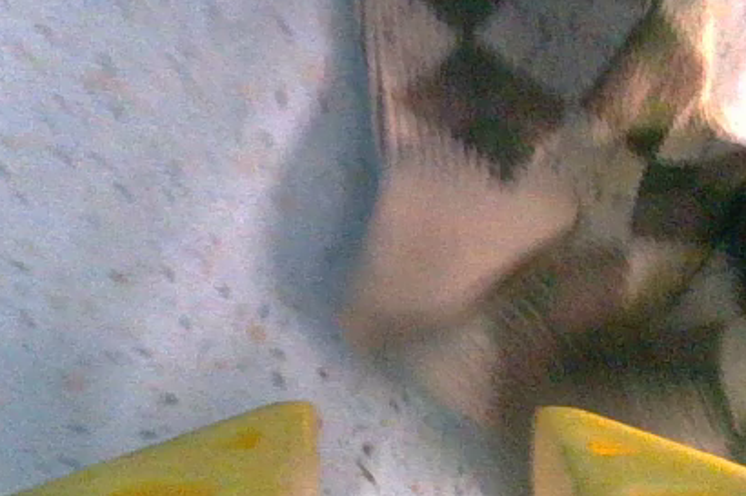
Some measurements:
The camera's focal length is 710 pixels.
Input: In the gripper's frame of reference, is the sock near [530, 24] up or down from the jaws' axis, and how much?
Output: up: 0.035 m
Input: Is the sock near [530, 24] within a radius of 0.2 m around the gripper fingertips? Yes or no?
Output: yes
